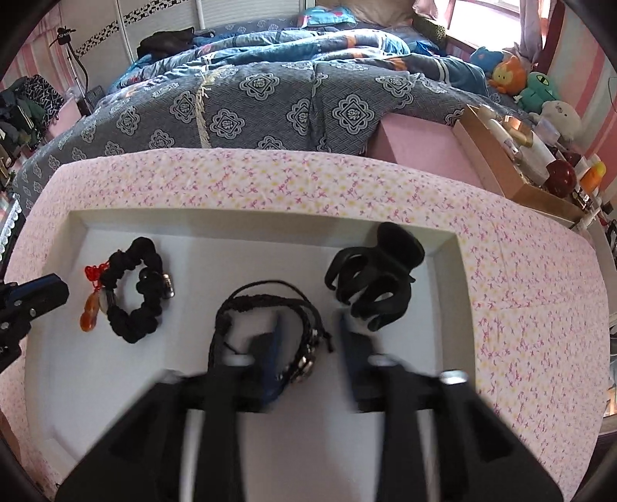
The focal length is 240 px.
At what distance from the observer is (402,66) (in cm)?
47.7

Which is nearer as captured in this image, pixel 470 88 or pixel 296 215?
pixel 296 215

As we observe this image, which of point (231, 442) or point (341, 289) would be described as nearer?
point (231, 442)

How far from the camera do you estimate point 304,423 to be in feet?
0.355

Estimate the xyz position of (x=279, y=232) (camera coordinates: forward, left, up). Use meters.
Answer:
(0.149, 0.019, 0.013)

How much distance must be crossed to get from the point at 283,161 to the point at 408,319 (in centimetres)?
16.2

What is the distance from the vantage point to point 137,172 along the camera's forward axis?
200mm

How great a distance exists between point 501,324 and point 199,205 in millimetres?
262

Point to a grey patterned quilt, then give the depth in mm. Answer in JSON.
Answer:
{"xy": [270, 104], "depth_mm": 418}

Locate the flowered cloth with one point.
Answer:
(521, 294)

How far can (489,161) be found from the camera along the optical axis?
0.994 feet

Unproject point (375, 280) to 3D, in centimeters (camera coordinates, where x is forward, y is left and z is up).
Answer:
(11.8, -3.4, -1.4)

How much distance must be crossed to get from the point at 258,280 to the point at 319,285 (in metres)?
0.038

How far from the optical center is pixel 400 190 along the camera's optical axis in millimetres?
188

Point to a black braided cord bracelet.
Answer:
(266, 299)

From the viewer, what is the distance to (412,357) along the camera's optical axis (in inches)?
4.94

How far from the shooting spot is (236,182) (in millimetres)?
189

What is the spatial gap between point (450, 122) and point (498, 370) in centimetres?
51.0

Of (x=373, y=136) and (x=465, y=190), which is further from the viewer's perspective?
(x=373, y=136)

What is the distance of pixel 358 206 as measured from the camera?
0.588ft
